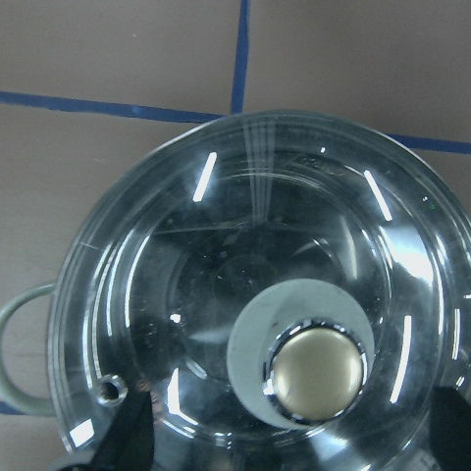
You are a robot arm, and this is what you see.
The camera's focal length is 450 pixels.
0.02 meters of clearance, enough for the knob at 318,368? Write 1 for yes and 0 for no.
0
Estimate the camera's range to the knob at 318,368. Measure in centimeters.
18.5
